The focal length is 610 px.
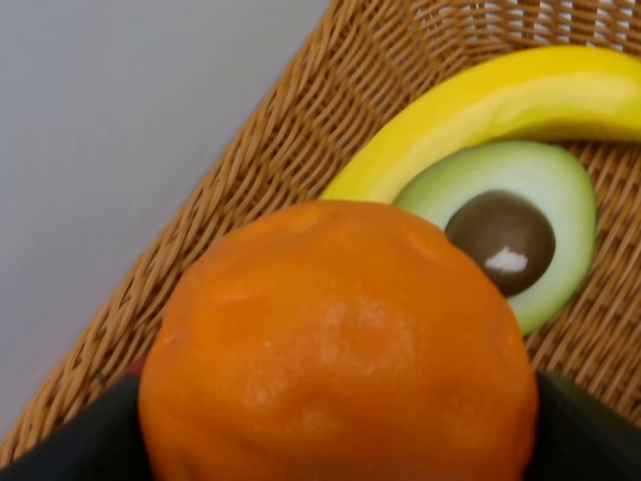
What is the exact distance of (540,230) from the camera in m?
0.201

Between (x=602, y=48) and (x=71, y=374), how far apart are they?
0.782ft

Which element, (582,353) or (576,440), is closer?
(576,440)

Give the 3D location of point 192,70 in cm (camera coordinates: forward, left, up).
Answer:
(22.6, 5.0, 6.4)

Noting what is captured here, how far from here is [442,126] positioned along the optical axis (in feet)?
0.739

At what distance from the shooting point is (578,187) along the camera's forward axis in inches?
8.18

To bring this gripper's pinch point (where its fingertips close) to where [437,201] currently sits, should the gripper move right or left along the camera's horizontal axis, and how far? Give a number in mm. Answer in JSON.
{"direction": "right", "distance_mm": 35}

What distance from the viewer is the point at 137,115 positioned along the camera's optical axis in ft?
0.719

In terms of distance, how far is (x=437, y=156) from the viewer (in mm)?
223

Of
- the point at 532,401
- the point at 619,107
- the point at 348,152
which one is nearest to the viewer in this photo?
the point at 532,401

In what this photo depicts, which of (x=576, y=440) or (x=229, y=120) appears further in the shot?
(x=229, y=120)

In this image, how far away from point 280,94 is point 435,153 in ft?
0.215

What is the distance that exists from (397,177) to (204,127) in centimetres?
7.8

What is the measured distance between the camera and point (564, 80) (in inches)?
8.60

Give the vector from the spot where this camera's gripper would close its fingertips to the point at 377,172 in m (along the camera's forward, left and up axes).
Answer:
(0.105, -0.016, 0.057)

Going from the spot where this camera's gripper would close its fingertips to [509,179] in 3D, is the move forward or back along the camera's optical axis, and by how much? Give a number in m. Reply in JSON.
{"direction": "forward", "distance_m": 0.085}

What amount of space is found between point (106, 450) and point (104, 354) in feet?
0.402

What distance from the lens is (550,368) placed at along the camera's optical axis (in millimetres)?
220

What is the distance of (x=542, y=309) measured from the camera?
0.206 metres

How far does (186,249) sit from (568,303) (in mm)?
143

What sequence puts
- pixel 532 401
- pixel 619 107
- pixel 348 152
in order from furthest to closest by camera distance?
pixel 348 152
pixel 619 107
pixel 532 401

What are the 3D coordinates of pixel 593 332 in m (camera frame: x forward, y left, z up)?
(0.222, -0.096, -0.032)

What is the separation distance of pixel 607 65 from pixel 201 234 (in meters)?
0.159

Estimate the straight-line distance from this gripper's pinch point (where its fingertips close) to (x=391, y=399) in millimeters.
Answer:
39

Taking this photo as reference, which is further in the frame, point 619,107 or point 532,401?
point 619,107

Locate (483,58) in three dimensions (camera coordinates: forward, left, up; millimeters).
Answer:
(278, -71, 84)

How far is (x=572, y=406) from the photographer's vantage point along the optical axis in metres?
0.104
